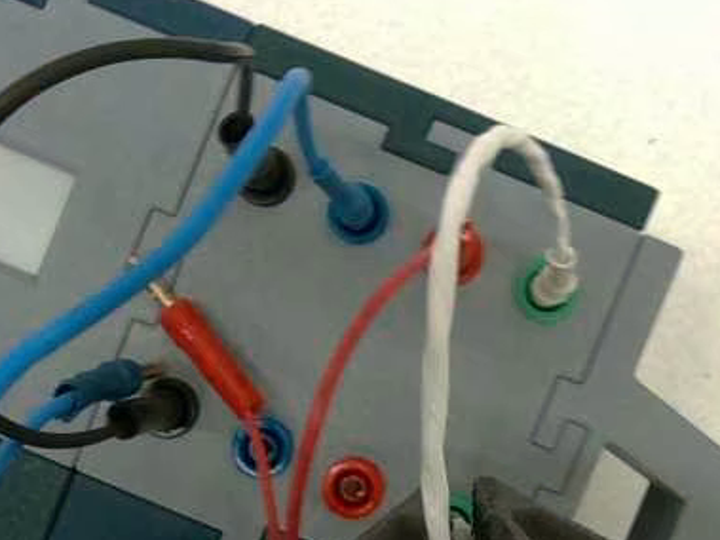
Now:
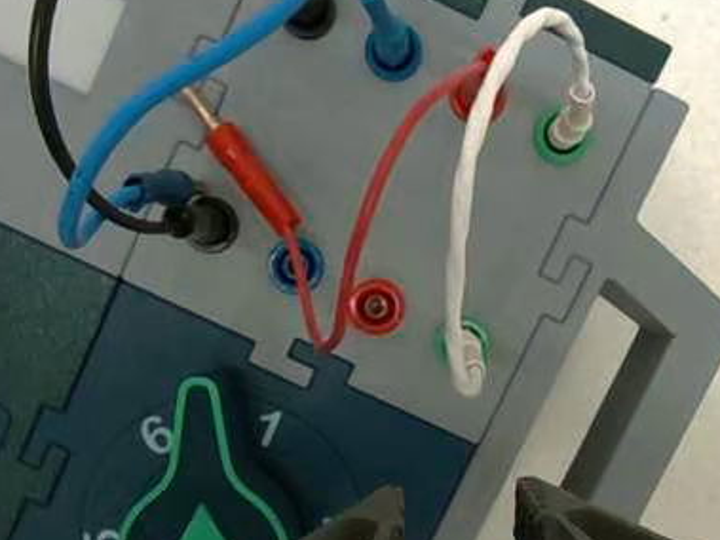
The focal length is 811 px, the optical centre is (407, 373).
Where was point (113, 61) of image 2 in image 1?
[62, 242]
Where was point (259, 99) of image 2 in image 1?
[216, 271]
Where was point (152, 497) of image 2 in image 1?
out of view
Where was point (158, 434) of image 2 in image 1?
out of view
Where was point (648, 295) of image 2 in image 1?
[654, 457]
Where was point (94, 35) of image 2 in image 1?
[40, 214]
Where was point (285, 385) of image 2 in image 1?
out of view
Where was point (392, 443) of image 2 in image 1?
out of view
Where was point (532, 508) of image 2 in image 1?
on the gripper
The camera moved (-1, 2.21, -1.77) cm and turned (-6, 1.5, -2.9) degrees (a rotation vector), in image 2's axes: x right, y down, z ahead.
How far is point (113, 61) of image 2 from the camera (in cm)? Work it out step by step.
Match in image 1: (62, 242)
Lens distortion: small
Corrected for the turn = (62, 242) rotated by (6, -1.5, 2.9) degrees = (37, 132)
Disparity in x = 37 - 113 = -76 px
Pixels from centre = 37 - 407 = -370 px
Depth = (focal length * move right - pixels from centre * move ahead) / disparity = (811 * (-1) - (-370) * (-1.77)) / (-76) = (-811 - 654.9) / (-76) = -1465.9 / (-76) = 19.3 cm
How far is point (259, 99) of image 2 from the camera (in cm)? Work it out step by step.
Match in image 1: (216, 271)
Lens distortion: small
Corrected for the turn = (216, 271) rotated by (6, -1.5, 2.9) degrees = (197, 172)
Disparity in y = 172 - 99 = 73 px
Pixels from centre = 172 - 373 = -201 px
Depth = (focal length * move down - pixels from centre * move ahead) / disparity = (811 * 2.21 - (-201) * (-1.77)) / 73 = (1792.31 - 355.77) / 73 = 1436.54 / 73 = 19.7 cm
